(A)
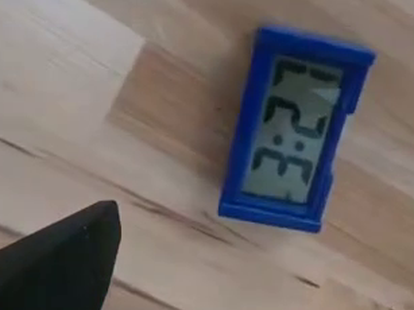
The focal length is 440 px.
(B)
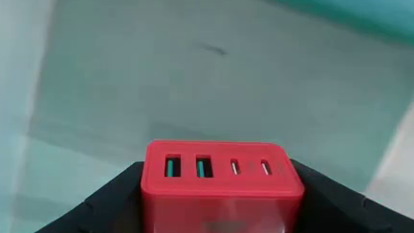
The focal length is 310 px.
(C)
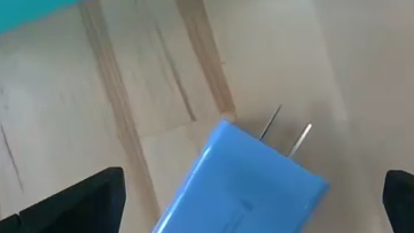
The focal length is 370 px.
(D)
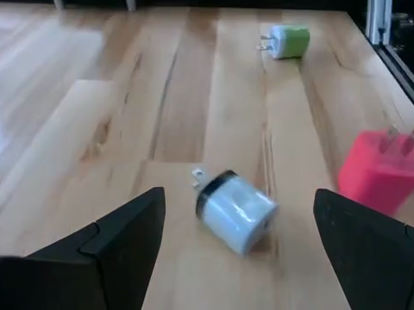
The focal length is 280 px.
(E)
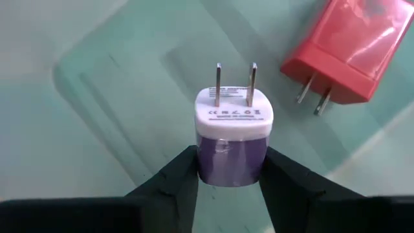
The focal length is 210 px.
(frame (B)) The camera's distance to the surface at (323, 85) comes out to 0.139 m.
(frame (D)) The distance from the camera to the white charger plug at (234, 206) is 0.139 m.
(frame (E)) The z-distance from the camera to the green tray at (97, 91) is 0.133 m.
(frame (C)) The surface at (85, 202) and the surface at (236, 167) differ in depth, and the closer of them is the surface at (85, 202).
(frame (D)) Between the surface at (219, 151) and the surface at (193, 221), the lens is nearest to the surface at (193, 221).
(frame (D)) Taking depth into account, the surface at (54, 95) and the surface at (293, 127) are 0.215 m apart.
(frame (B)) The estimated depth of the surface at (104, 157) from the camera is 0.142 m.
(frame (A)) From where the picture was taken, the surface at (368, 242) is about 0.166 m away.
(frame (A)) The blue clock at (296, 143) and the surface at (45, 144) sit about 0.088 m from each other.
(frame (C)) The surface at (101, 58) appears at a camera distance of 0.164 m.
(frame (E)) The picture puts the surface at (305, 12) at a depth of 0.136 m.
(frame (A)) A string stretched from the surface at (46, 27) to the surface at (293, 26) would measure 0.079 m.
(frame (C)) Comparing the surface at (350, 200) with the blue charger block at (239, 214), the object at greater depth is the surface at (350, 200).
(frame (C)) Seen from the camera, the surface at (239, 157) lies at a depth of 0.126 m.
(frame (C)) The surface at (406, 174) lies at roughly 0.097 m from the camera.
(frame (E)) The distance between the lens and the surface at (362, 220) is 0.042 m.
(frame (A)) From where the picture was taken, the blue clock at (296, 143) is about 0.145 m away.
